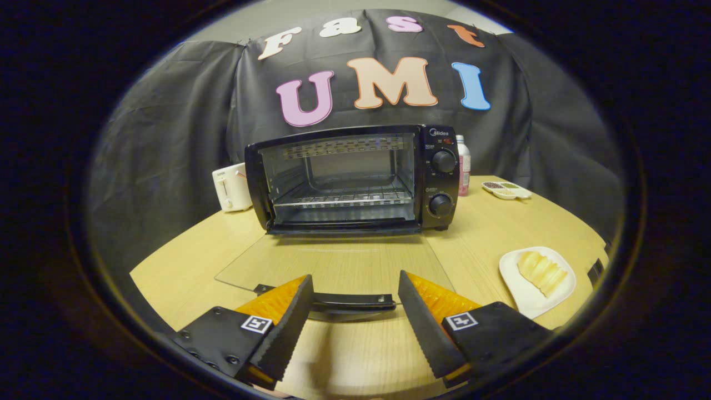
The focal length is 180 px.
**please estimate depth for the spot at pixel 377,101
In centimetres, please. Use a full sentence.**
The z-distance from the camera to the spot at pixel 377,101 is 62.4 centimetres.

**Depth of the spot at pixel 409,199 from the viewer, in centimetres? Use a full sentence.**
The range from the camera to the spot at pixel 409,199 is 28.7 centimetres.

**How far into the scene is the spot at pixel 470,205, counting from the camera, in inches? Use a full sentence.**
The camera is separated from the spot at pixel 470,205 by 16.7 inches.

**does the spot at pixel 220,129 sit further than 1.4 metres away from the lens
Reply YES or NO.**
NO.

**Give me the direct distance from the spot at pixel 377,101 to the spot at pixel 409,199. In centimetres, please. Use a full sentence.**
In the real scene, the spot at pixel 377,101 and the spot at pixel 409,199 are separated by 58.9 centimetres, point to point.

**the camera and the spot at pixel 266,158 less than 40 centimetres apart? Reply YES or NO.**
YES.

